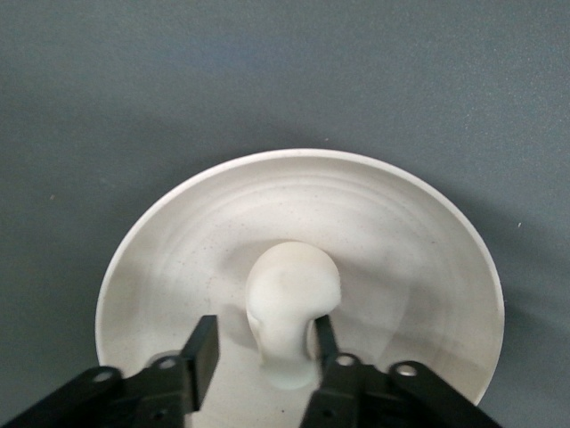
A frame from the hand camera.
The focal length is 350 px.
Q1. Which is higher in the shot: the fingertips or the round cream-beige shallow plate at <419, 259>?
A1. In the shot, the round cream-beige shallow plate at <419, 259> appears higher than the fingertips.

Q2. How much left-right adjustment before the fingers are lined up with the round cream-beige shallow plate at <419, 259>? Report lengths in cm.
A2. Probably 7.6 cm right.

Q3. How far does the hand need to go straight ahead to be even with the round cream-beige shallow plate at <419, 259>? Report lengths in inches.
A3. Something like 0.5 in.

